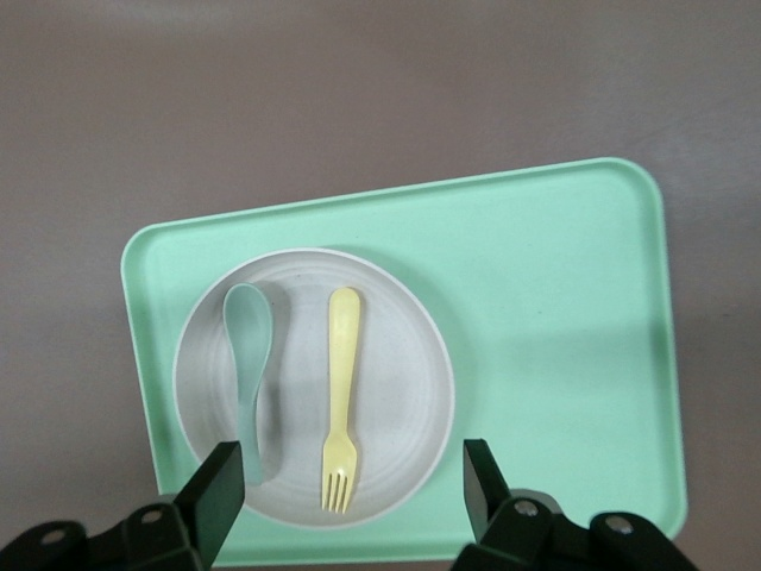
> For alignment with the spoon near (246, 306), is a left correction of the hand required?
yep
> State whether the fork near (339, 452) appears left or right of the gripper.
Left, judging by the image.
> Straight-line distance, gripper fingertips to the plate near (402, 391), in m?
About 0.167 m.
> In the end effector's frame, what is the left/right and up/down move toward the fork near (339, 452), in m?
The in-plane displacement from the gripper axis to the fork near (339, 452) amounts to 0.019 m left and 0.078 m down.
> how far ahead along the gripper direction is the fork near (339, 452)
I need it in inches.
6.3 in forward.
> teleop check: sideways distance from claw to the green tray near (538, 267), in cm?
That's 11.7 cm right.
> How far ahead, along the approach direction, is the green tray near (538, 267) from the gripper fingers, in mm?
Approx. 153 mm.
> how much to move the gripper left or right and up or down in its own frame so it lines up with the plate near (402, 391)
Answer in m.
To line the gripper up with the plate near (402, 391) in its own frame, it should move 0.026 m right and 0.033 m down.
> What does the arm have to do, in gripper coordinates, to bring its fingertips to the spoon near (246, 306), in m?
Shift 0.085 m left, 0.027 m up and 0.169 m forward.
